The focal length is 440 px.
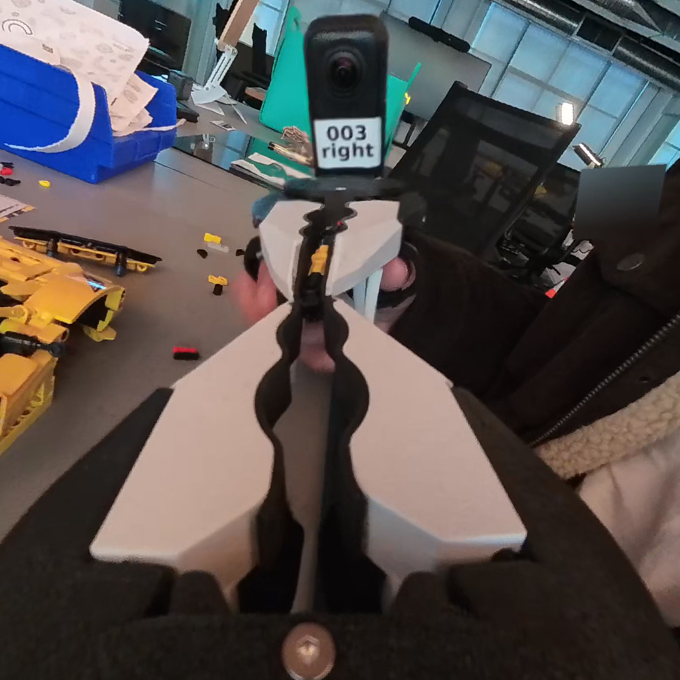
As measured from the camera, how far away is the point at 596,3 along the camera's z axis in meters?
4.812

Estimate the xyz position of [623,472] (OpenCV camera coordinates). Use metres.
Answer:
(0.160, 0.076, 0.258)

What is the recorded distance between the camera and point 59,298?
221mm

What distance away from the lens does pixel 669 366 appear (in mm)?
244

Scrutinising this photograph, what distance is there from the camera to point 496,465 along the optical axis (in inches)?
3.09

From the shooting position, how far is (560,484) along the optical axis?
0.249 ft

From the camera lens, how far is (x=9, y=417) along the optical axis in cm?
17.5

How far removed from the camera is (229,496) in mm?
71

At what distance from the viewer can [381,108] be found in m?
0.255

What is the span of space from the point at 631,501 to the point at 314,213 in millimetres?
227

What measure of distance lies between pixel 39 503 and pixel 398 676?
0.059 m

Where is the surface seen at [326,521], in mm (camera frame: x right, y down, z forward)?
(-7, 93, 223)

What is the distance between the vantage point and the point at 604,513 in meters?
0.256

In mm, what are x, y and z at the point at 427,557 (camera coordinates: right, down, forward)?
(13, 32, 65)
